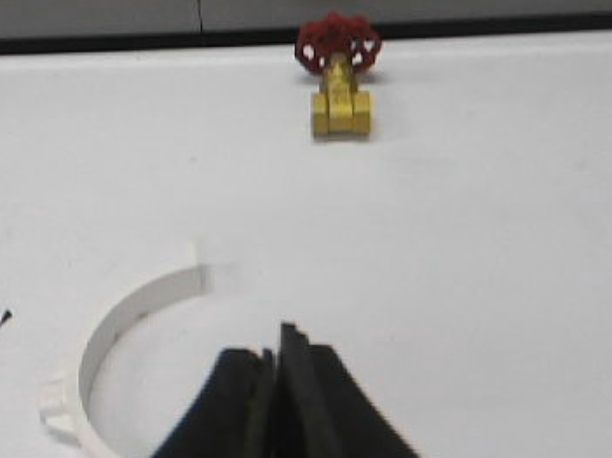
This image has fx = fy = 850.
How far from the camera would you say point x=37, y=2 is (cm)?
54.1 cm
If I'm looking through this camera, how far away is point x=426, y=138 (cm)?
49.1 cm
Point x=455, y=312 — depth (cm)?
39.9 cm
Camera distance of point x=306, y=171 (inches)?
18.6 in
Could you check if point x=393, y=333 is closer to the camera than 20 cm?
no
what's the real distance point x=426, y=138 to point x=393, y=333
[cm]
14.3 cm
